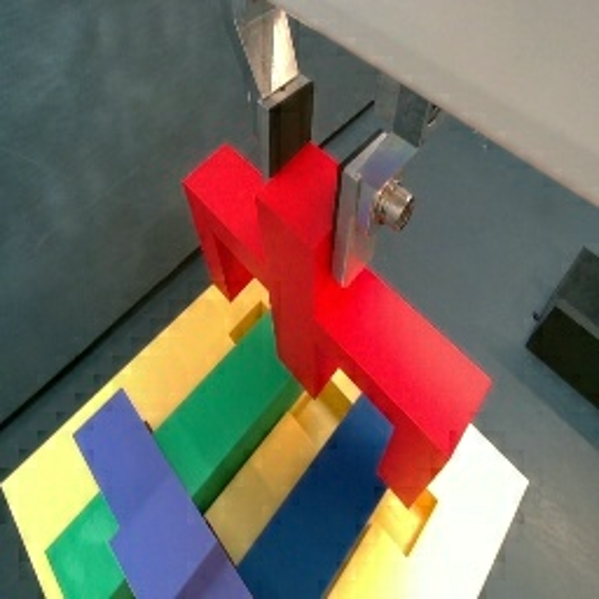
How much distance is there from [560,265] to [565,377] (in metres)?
0.105

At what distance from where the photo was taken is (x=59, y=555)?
7.14 inches

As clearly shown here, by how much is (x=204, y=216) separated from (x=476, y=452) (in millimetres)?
198

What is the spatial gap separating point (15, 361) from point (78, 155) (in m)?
0.136

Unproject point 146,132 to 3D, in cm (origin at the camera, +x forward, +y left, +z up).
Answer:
(33.5, 13.5, 11.7)

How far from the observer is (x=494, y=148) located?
0.453m

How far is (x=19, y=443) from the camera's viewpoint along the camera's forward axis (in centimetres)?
28.8

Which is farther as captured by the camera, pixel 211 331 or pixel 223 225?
pixel 211 331

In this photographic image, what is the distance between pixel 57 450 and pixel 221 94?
0.280m

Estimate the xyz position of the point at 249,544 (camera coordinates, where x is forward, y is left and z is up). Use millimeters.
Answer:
(209, 25, -104)

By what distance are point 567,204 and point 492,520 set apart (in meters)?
0.328

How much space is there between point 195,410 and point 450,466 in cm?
15.9

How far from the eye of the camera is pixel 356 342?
14.5 cm

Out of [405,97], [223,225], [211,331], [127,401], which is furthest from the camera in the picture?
[211,331]

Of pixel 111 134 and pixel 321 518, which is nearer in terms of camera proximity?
pixel 321 518

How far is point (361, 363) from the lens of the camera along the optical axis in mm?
142

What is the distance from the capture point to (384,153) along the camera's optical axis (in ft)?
0.358

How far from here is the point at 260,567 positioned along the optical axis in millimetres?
179

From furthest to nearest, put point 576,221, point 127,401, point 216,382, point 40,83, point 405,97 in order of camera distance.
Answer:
point 576,221 > point 40,83 > point 216,382 > point 127,401 > point 405,97

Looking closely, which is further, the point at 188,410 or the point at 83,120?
the point at 83,120

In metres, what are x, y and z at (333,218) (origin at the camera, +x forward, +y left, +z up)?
(0.128, -0.014, 0.022)

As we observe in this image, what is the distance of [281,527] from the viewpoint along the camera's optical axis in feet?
0.613

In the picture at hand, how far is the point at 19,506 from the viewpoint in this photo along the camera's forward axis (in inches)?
8.52
